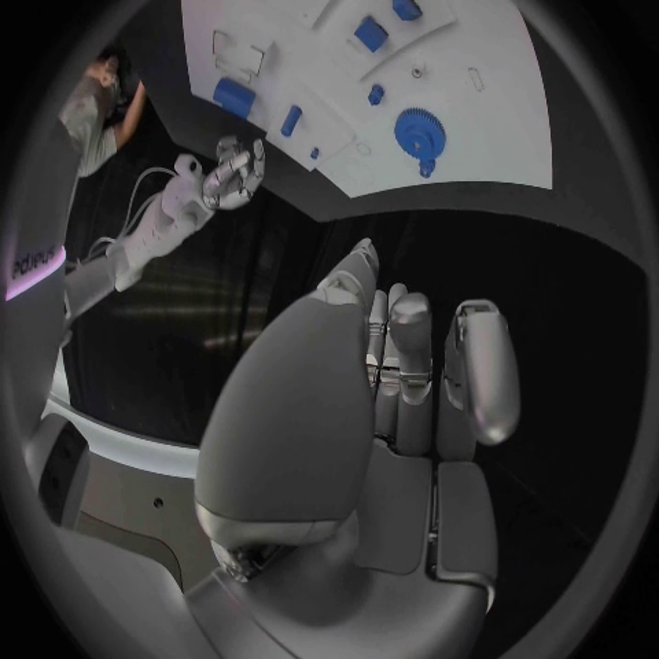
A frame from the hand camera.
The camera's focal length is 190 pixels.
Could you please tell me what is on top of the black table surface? The table surface is actually white, and it has several blue parts on it.
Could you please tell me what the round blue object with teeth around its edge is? A gear
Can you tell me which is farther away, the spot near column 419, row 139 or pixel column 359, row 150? Pixel column 359, row 150.
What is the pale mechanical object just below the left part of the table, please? A robotic hand
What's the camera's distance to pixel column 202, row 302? 905 millimetres.
